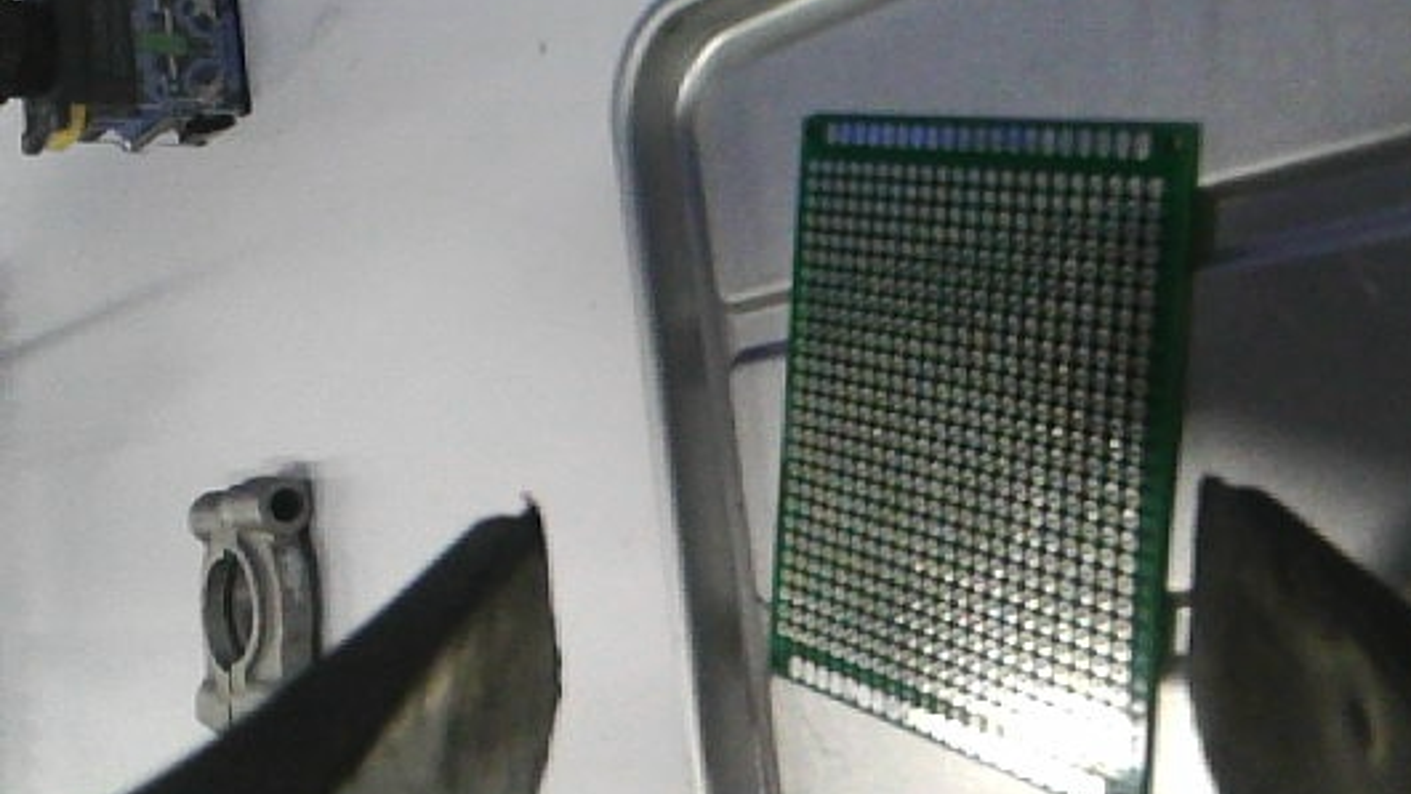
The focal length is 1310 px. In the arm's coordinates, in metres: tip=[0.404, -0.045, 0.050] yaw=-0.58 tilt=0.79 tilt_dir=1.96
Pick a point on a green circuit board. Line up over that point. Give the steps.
Green circuit board: at (991, 270)
Where the gripper would land: (1123, 532)
Error right in the image ≈ -0.016 m
Error up in the image ≈ 0.030 m
Image right, in the arm's axes = (cos(yaw), sin(yaw)) = (cos(-0.58), sin(-0.58)) = (0.836, -0.548)
Image up, in the arm's axes = (-sin(yaw), cos(yaw)) = (0.548, 0.836)
Move = error right · image right + error up · image up = -0.016 · (0.836, -0.548) + 0.030 · (0.548, 0.836) = (0.003, 0.034) m
New position = tip + move = (0.404, -0.045) + (0.003, 0.034) = (0.407, -0.011) m
Distance to move = √(0.003² + 0.034²) = 0.034 m
Lined up before moving (within 0.02 m)? 0.034 ≥ 0.02, so no
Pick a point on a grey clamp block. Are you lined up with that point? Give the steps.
Grey clamp block: at (256, 563)
Where the gripper would land: (1123, 532)
Error right in the image ≈ -0.204 m
Error up in the image ≈ -0.024 m
Image right, in the arm's axes = (cos(yaw), sin(yaw)) = (cos(-0.58), sin(-0.58)) = (0.836, -0.548)
Image up, in the arm's axes = (-sin(yaw), cos(yaw)) = (0.548, 0.836)
Move = error right · image right + error up · image up = -0.204 · (0.836, -0.548) + (-0.024) · (0.548, 0.836) = (-0.184, 0.092) m
New position = tip + move = (0.404, -0.045) + (-0.184, 0.092) = (0.220, 0.047) m
Distance to move = √((-0.184)² + 0.092²) = 0.206 m
Lined up (within 0.02 m)? 0.206 ≥ 0.02, so no
